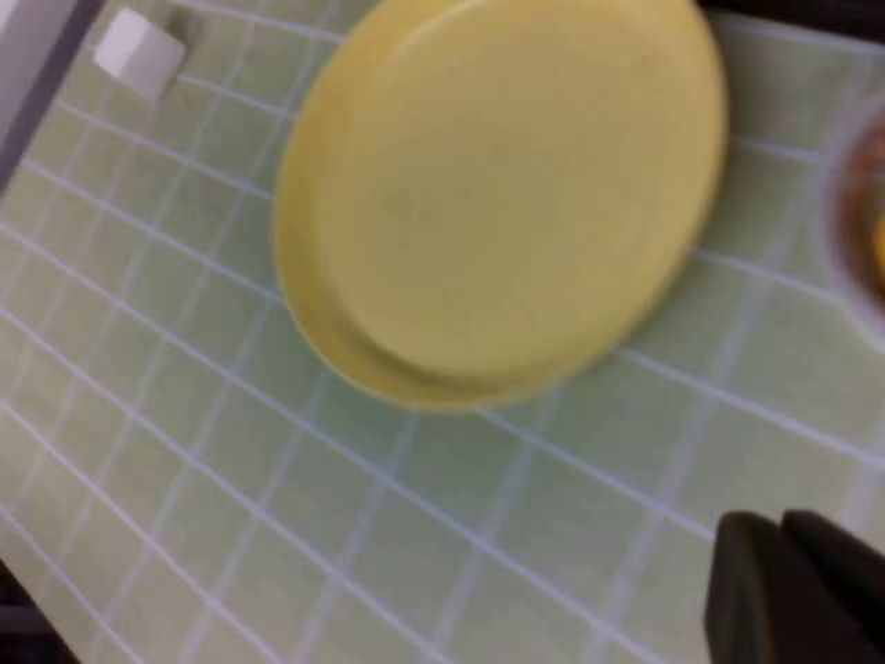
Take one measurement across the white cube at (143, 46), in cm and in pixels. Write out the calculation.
True span ≈ 3.3 cm
Edges: (121, 80), (157, 27)
Span in pixels = √((157 − 121)² + (80 − 27)²) = 64 px
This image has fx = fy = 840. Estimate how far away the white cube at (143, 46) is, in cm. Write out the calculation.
Distance from the camera = focal length × true span ÷ span in pixels = 840 × 3.3 ÷ 64 = 43.3 cm
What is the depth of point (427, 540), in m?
0.29
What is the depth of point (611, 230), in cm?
29.6
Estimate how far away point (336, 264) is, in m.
0.36
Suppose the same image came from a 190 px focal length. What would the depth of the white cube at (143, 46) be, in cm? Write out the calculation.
Distance from the camera = focal length × true span ÷ span in pixels = 190 × 3.3 ÷ 64 = 9.8 cm
